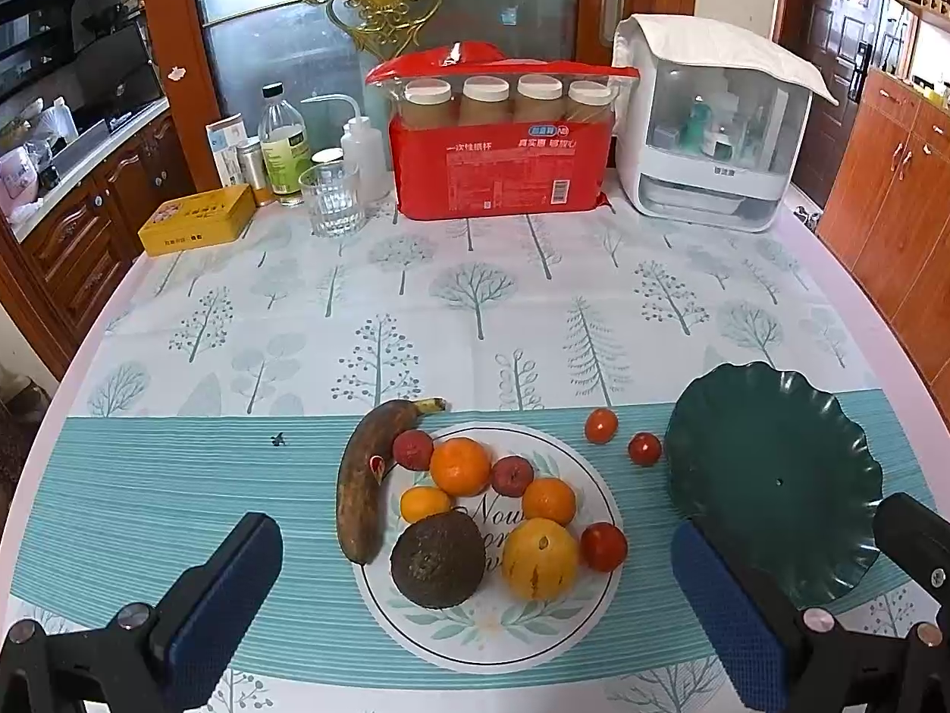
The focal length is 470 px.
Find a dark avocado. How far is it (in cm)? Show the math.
Position in the image: (437, 561)
Edges: (391, 571), (485, 551)
Apparent size = sqrt((485 - 391)^2 + (571 - 551)^2) = 96 px
Actual size ≈ 6.1 cm
Depth = focal length * actual size / apparent size = 470 * 6.1 / 96 = 29.9 cm
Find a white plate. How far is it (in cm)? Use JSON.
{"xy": [493, 633], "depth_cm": 28.8}
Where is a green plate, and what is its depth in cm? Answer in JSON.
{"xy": [770, 469], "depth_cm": 34.7}
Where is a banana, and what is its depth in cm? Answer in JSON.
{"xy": [362, 469], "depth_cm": 33.6}
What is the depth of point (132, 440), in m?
0.386
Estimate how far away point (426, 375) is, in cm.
43.4
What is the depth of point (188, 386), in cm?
42.9
